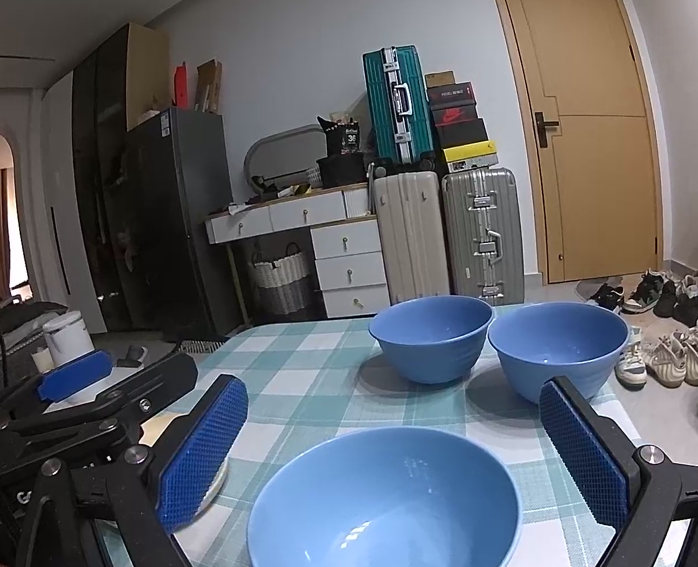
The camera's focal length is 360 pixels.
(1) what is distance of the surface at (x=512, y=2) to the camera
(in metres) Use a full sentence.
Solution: The distance from the camera to the surface at (x=512, y=2) comes out to 1.50 meters.
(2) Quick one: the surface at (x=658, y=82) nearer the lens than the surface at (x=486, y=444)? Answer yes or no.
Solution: no
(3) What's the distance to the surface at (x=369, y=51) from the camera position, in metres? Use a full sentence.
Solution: The z-distance from the camera to the surface at (x=369, y=51) is 1.84 meters.
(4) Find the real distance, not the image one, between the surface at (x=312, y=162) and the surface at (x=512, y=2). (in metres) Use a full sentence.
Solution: Taking depth into account, the surface at (x=312, y=162) and the surface at (x=512, y=2) are 1.64 meters apart.
